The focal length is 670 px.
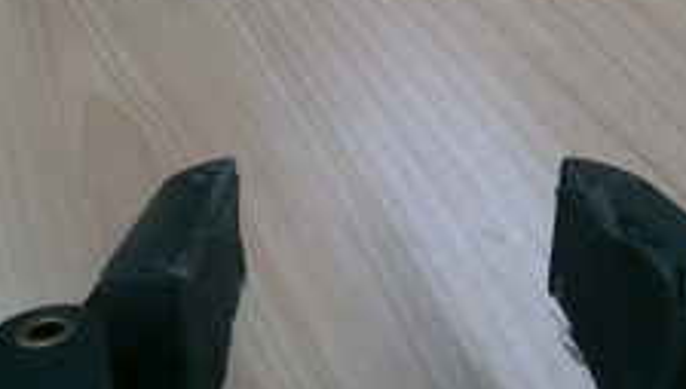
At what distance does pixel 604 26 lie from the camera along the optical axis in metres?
0.20

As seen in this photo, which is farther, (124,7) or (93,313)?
(124,7)

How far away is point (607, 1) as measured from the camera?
0.653 ft

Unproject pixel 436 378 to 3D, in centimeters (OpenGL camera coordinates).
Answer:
(2.2, -4.3, -15.8)

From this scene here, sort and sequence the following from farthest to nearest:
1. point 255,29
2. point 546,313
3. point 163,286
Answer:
point 255,29, point 546,313, point 163,286

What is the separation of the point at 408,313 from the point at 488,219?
0.107 feet

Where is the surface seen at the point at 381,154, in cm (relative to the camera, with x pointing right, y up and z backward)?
(1.1, 1.1, -18.7)

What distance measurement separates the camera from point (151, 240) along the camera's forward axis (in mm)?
76

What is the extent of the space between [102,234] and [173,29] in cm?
7.3

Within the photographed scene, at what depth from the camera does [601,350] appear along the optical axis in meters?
0.09

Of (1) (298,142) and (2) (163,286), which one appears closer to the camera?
(2) (163,286)

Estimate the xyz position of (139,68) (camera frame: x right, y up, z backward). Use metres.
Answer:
(-0.065, 0.040, -0.213)

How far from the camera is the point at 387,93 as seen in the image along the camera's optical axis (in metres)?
0.20

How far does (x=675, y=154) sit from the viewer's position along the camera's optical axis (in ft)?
0.57

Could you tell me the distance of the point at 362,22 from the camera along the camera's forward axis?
20.8cm

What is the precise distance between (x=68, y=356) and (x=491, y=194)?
13.1cm

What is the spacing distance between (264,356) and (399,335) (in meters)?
0.03

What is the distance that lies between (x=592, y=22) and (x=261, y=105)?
0.334 ft

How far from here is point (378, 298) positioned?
0.17m

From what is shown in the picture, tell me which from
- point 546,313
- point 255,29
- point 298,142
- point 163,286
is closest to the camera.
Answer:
point 163,286

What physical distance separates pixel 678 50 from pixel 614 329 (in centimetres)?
13.3

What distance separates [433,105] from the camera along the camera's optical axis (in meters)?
0.19

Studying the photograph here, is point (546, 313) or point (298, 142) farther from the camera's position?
point (298, 142)
